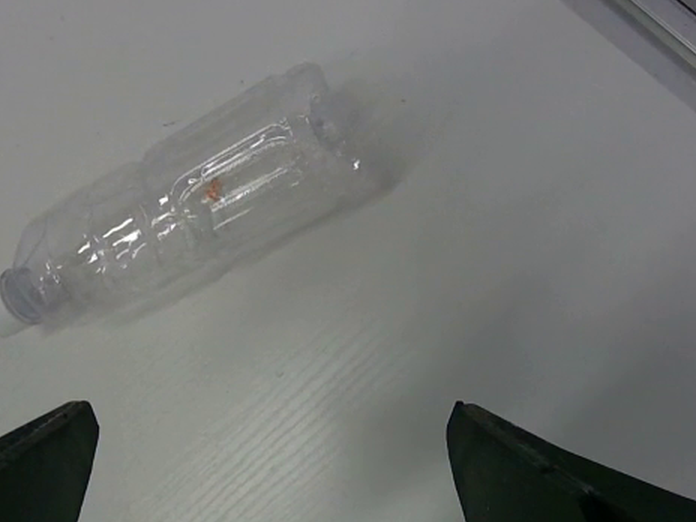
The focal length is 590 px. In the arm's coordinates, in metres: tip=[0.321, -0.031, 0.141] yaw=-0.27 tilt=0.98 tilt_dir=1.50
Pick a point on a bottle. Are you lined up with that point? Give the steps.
Bottle: at (267, 164)
Going straight down, the gripper lands at: (356, 402)
Offset right in the picture ~ -0.045 m
Offset up in the picture ~ 0.124 m
Picture right, in the arm's axes = (cos(yaw), sin(yaw)) = (cos(-0.27), sin(-0.27)) = (0.964, -0.267)
Picture up, in the arm's axes = (-sin(yaw), cos(yaw)) = (0.267, 0.964)
Move = offset right * picture right + offset up * picture up = -0.045 * (0.964, -0.267) + 0.124 * (0.267, 0.964) = (-0.010, 0.132) m
Target = tip + move = (0.321, -0.031) + (-0.010, 0.132) = (0.311, 0.101) m
Distance to move = sqrt((-0.010)**2 + 0.132**2) = 0.132 m
Lined up (within 0.02 m)? 0.132 >= 0.02, so no
